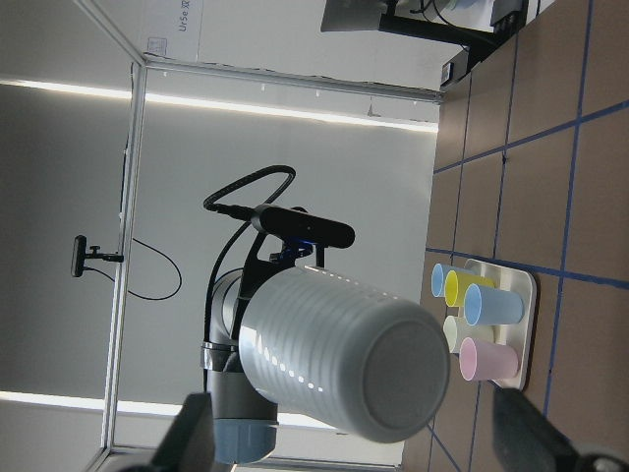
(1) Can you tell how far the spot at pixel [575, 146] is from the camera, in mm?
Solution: about 713 mm
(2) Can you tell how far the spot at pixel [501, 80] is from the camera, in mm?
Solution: about 1002 mm
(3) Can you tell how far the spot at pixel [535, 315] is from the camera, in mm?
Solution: about 779 mm
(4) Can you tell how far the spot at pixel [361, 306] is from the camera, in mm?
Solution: about 206 mm
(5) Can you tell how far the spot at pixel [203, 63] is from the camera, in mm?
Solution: about 1401 mm
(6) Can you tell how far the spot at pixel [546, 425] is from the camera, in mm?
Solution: about 120 mm
